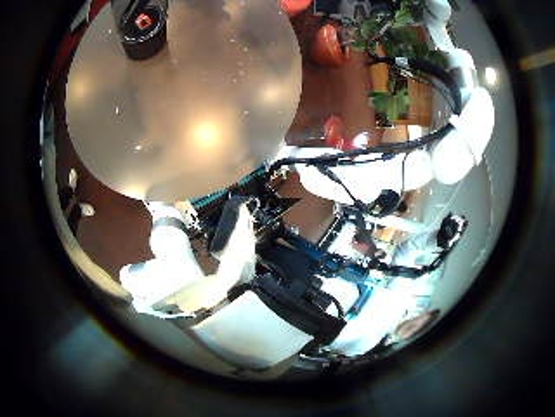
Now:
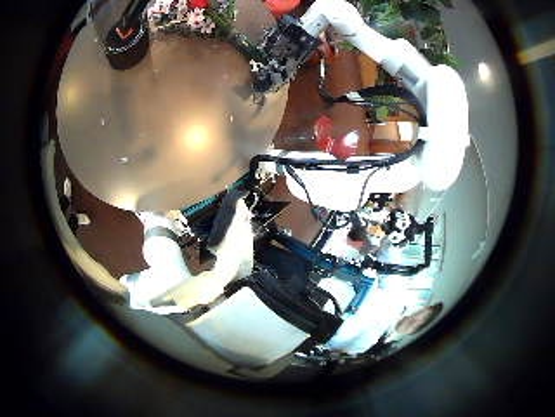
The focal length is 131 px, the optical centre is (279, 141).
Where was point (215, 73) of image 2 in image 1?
[232, 67]
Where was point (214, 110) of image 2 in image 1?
[229, 102]
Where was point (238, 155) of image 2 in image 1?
[252, 148]
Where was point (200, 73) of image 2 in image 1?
[217, 66]
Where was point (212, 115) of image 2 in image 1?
[227, 107]
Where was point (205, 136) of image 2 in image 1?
[220, 126]
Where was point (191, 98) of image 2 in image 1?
[208, 89]
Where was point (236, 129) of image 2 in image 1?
[250, 122]
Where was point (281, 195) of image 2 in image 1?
[292, 191]
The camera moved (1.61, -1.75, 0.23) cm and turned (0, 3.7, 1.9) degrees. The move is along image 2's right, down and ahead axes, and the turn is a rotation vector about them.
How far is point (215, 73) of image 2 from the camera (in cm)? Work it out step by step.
Same point in image 1: (232, 67)
Lens distortion: too large to triangulate
Depth ≈ 33.6 cm
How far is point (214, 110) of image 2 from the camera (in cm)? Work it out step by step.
Same point in image 1: (229, 102)
Lens distortion: too large to triangulate
Depth ≈ 34.4 cm
